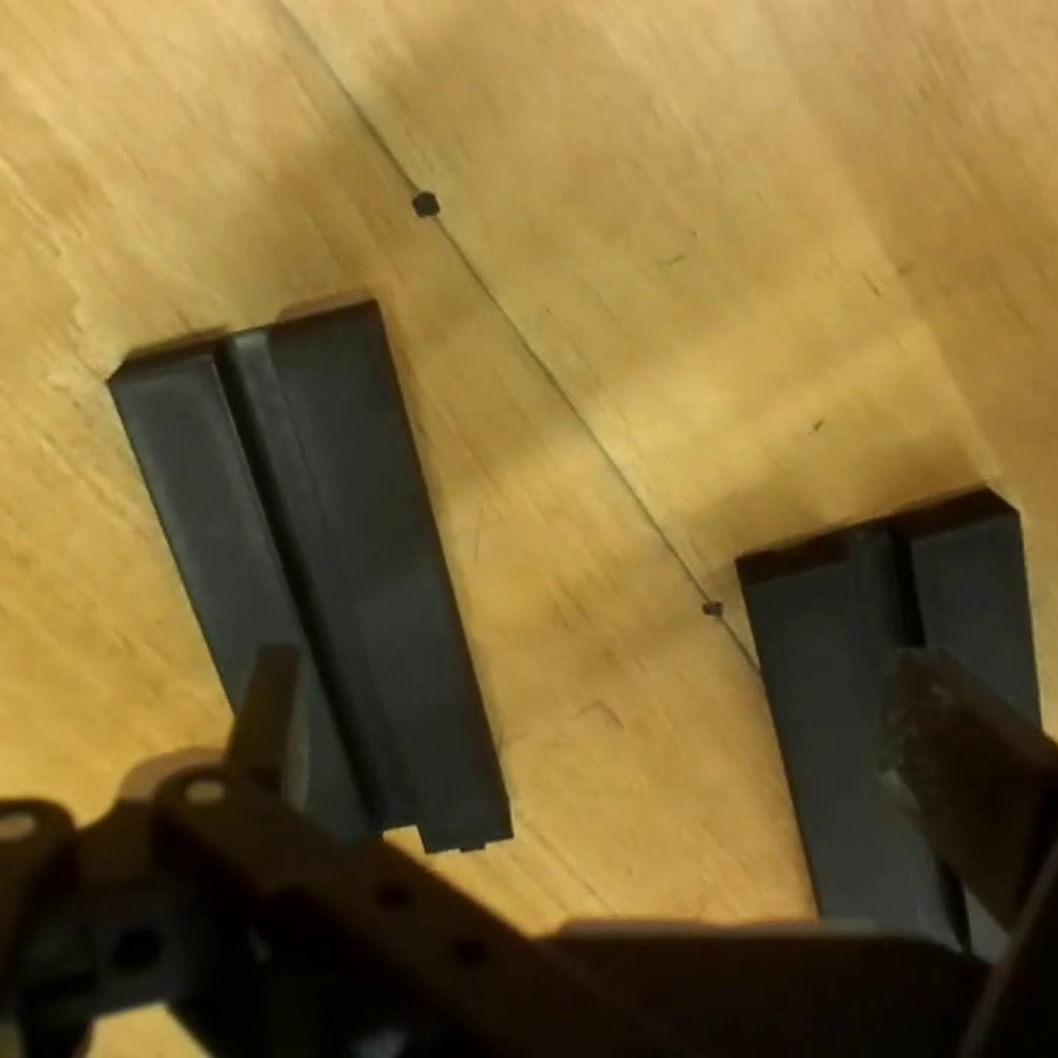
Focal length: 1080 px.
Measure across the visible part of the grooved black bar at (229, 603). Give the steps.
Physical size ≈ 2.5 cm
Endpoints: (195, 615), (287, 584)
Apparent size = √((287 - 195)² + (615 - 584)²) = 97 px
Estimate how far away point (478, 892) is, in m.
0.33
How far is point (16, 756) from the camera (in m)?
0.31
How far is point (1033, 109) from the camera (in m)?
0.23
